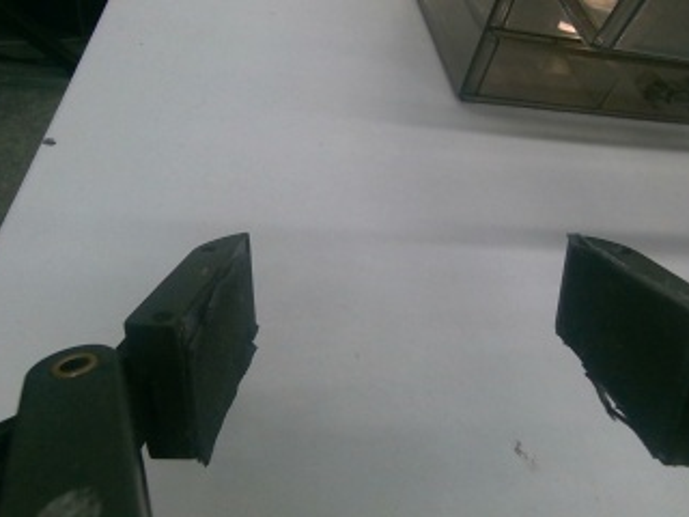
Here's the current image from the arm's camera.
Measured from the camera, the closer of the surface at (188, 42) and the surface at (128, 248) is the surface at (128, 248).
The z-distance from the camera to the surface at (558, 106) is 0.242 m.
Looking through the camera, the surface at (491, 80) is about 0.224 m away.
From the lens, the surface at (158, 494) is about 0.106 m away.
